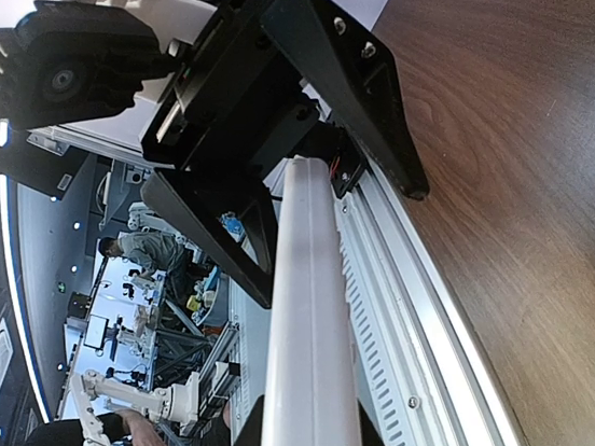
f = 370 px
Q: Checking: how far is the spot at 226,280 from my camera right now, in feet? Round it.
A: About 6 ft
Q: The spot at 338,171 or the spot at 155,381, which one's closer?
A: The spot at 338,171
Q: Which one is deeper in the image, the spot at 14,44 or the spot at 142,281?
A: The spot at 142,281
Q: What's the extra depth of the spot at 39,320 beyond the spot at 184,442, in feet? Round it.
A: About 10 ft
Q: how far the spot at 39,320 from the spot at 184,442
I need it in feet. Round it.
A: About 15 ft
